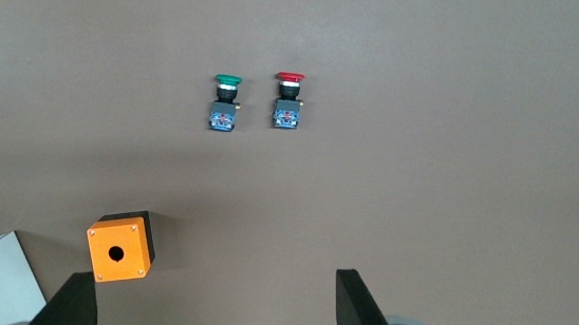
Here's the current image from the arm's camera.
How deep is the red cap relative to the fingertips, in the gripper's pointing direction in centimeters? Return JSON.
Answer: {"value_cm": 42.1}
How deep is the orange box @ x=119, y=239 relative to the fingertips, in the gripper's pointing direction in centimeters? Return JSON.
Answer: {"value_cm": 38.7}
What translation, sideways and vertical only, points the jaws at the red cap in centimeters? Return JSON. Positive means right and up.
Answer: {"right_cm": 7.6, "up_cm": 8.7}
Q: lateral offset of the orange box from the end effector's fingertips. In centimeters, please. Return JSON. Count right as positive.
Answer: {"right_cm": -15.6}
